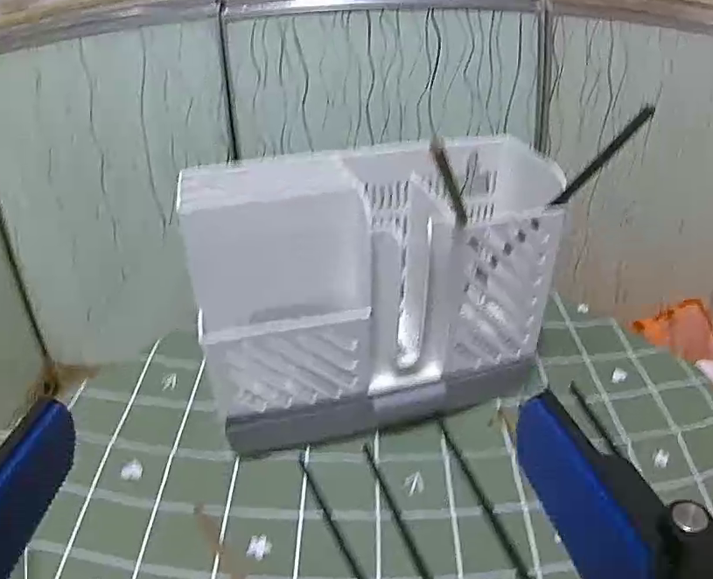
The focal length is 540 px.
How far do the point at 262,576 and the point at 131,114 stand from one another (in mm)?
670

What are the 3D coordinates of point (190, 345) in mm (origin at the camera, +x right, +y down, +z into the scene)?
(-150, 52, 472)

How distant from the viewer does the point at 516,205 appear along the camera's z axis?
1.245 feet

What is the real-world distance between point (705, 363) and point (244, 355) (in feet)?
2.580

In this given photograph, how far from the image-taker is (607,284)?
86.9cm

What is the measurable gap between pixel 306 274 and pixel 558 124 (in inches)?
22.37

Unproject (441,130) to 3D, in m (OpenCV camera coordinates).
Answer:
(0.125, -0.226, 0.745)

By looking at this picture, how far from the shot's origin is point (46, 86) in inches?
26.87

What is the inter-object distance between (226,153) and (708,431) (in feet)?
2.289

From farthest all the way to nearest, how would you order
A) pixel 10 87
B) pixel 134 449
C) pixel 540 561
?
pixel 10 87 > pixel 134 449 > pixel 540 561

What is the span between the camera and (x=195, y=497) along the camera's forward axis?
0.333 metres

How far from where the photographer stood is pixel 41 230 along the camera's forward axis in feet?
2.678

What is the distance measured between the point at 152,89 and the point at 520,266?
0.600m

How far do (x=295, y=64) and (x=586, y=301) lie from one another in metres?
0.620

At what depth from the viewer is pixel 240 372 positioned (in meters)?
0.325

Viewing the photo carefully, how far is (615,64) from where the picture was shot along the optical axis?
67.2 cm

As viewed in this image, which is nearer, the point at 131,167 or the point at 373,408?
the point at 373,408

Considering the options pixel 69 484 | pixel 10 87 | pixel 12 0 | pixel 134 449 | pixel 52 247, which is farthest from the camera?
pixel 52 247

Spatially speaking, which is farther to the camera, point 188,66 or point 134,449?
point 188,66

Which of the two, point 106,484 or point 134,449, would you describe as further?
point 134,449

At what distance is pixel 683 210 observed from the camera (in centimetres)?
79.8

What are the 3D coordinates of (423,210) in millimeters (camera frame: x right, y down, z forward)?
(46, -53, 358)

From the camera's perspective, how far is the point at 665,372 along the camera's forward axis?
0.430 metres
